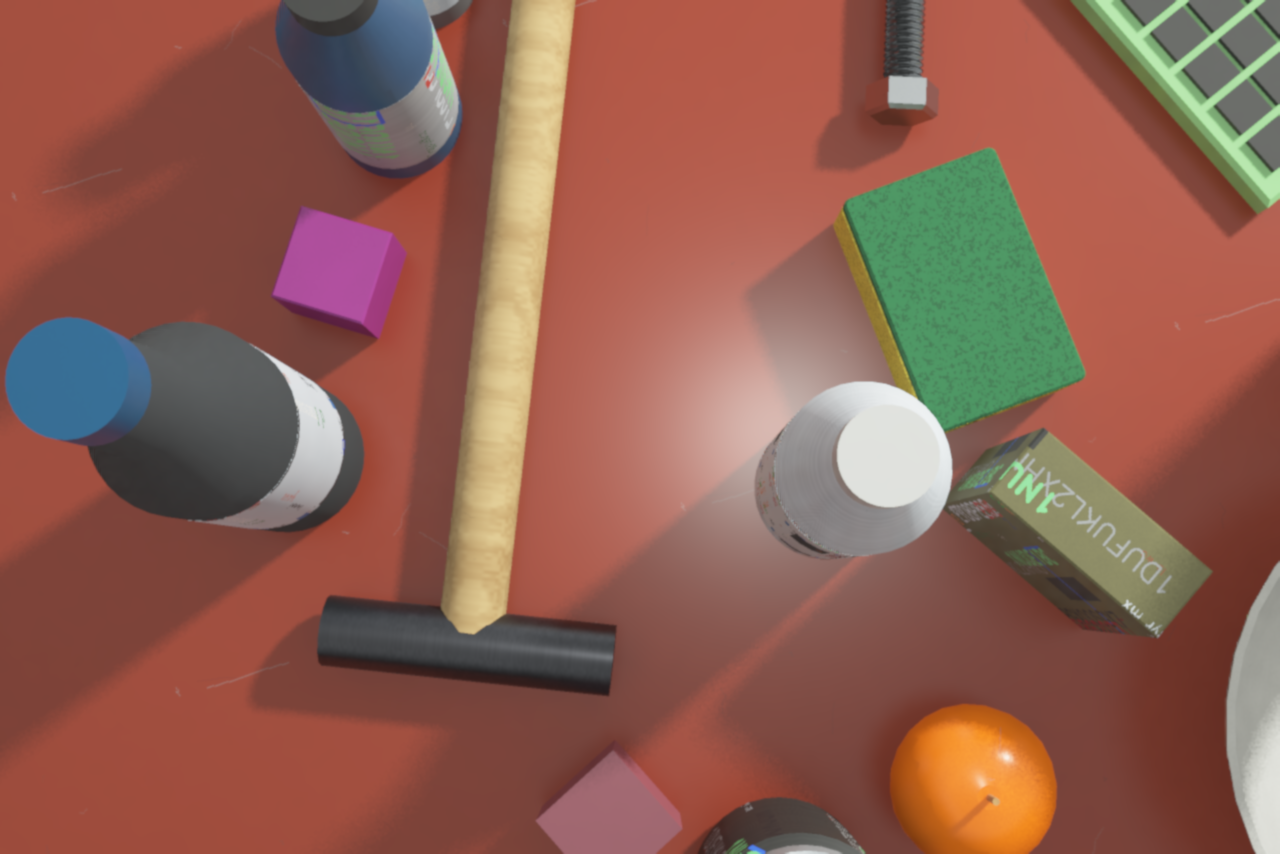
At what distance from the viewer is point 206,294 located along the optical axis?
605 mm

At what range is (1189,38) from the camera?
59.8 centimetres

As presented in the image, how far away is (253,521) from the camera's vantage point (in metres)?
0.514

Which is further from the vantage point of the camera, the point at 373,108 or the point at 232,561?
the point at 232,561

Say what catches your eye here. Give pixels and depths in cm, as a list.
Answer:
- hammer (493, 425): 57.4 cm

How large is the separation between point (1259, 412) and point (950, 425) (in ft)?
0.440

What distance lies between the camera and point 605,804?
548mm

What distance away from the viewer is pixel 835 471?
0.451m

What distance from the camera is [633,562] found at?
594mm

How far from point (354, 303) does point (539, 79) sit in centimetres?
11.3

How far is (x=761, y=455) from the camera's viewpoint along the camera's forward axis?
1.963 feet

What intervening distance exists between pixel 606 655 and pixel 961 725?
131 mm

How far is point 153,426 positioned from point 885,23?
1.129 feet

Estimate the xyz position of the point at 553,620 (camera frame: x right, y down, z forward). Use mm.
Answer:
(-33, 73, 576)

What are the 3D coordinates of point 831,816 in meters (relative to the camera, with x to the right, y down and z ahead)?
(0.072, 0.146, 0.571)

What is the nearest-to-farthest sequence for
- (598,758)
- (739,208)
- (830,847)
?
(830,847) < (598,758) < (739,208)

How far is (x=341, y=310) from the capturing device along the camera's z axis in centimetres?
56.8
